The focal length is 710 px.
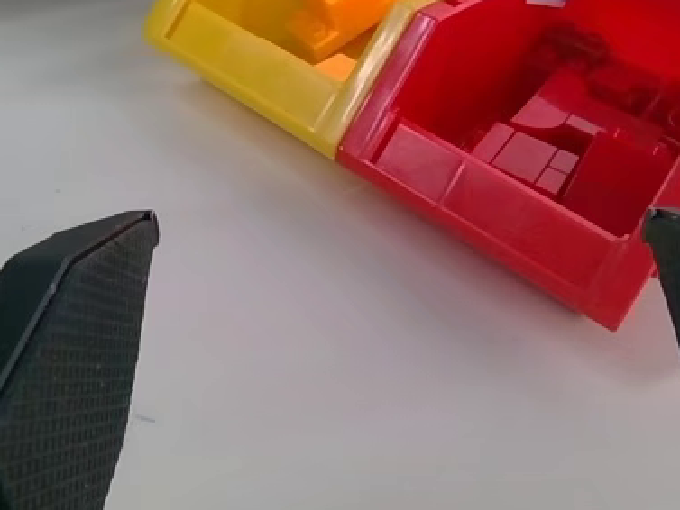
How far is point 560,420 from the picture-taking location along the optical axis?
0.746 ft

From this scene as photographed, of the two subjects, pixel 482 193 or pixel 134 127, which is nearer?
pixel 482 193

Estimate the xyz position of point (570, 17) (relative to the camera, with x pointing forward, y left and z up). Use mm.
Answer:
(344, -114, 118)

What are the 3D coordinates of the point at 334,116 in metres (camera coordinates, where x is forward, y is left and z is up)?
(0.268, 0.002, 0.053)

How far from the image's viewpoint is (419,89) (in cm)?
26.9

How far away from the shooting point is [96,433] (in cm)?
8.0

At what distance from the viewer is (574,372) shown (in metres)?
0.242

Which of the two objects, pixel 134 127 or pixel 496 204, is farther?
pixel 134 127

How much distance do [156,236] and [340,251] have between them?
16.8 centimetres

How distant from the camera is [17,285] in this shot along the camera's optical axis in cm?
7.3

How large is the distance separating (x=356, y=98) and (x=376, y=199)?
1.84 inches

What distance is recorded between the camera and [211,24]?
29.4cm

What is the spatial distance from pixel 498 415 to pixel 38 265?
0.583ft

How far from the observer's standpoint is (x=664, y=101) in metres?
0.319

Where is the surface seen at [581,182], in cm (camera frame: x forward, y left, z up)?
(26.6, -9.1, 2.7)

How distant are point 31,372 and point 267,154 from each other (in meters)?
0.245

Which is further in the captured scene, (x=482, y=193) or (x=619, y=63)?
(x=619, y=63)

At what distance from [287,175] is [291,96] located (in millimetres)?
34

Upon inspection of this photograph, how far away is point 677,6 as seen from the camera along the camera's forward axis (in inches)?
12.47

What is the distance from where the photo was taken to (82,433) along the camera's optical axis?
0.249 ft

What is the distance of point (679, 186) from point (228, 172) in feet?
0.552
